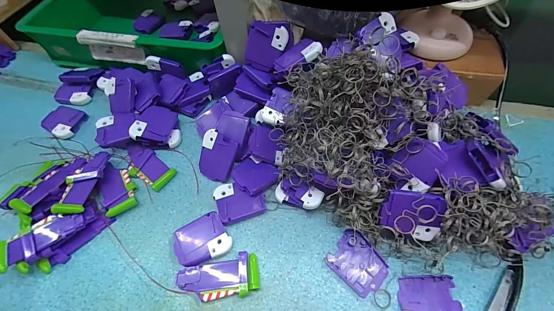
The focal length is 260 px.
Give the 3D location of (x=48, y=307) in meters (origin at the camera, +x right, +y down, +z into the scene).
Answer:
(-0.250, 0.166, 0.286)

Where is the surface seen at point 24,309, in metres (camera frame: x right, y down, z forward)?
(-0.275, 0.169, 0.285)

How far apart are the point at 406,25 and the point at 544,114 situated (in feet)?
0.819

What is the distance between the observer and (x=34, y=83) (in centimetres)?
47.1

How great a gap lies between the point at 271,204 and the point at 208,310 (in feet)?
0.446

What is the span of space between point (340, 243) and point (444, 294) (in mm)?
113

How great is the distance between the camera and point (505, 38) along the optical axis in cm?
86.1

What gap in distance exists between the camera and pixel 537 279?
10.97 inches

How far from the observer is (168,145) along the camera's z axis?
1.241 feet

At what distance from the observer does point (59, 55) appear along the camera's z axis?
1.538ft

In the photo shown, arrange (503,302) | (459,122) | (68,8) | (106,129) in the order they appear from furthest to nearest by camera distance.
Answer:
1. (68,8)
2. (106,129)
3. (459,122)
4. (503,302)

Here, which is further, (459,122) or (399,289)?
(459,122)

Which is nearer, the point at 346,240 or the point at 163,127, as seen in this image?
the point at 346,240

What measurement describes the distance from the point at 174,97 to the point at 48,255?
0.249 m

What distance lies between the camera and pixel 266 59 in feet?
1.220

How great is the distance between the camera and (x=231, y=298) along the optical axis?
285mm

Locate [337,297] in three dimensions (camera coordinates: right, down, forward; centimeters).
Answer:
(6.5, 15.3, 28.1)

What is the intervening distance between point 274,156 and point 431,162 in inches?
7.10

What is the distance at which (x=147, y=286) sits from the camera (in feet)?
0.970

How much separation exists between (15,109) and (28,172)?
0.136m

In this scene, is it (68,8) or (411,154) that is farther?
(68,8)

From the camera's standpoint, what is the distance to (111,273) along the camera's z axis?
30.4cm

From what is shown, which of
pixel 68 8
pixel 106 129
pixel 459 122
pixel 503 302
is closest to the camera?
pixel 503 302
